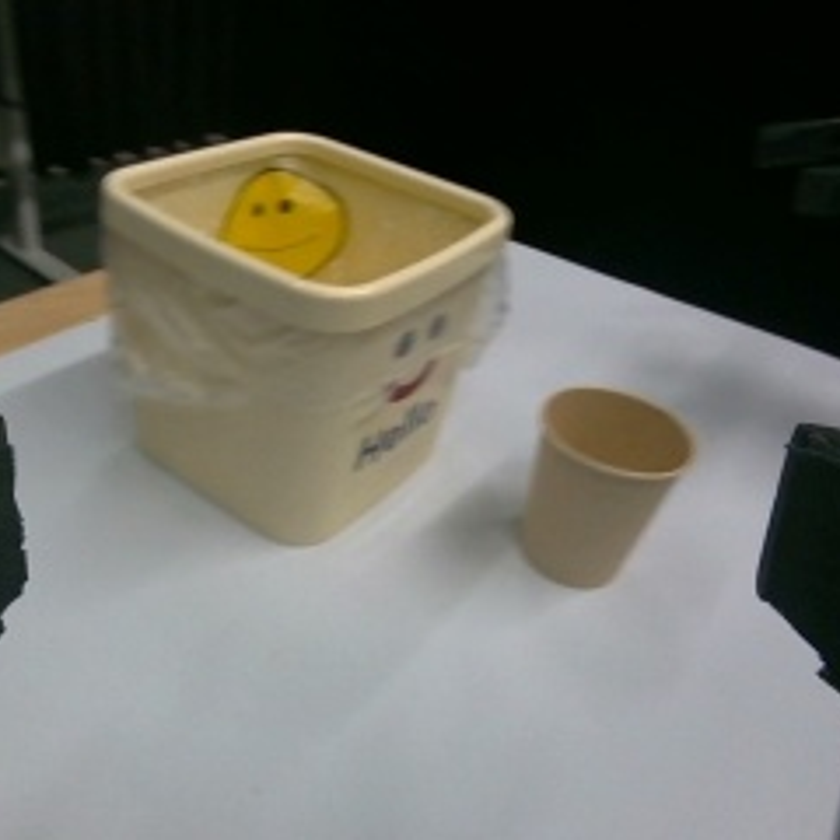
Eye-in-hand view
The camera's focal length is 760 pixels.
Query: If the cup were pushed sideways toward the image's middle, would it go left or right?
Result: left
Query: For the sentence 'the cup is ___ than the bin at (x=288, y=355)', which word would give a correct statement, smaller or bigger?
Result: smaller
